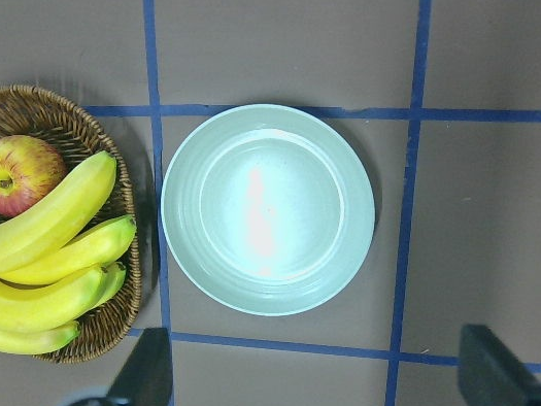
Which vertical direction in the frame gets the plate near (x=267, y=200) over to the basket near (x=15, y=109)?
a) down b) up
b
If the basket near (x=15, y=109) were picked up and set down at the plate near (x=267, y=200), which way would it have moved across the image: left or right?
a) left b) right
b
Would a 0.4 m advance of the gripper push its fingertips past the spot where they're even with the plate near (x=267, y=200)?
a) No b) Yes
b
